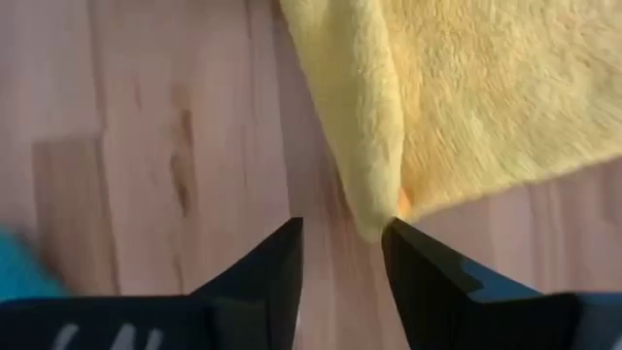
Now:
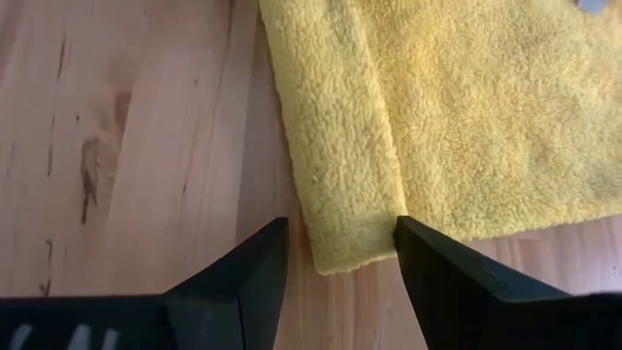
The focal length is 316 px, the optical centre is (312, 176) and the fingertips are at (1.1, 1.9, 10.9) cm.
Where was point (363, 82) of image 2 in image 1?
[373, 73]
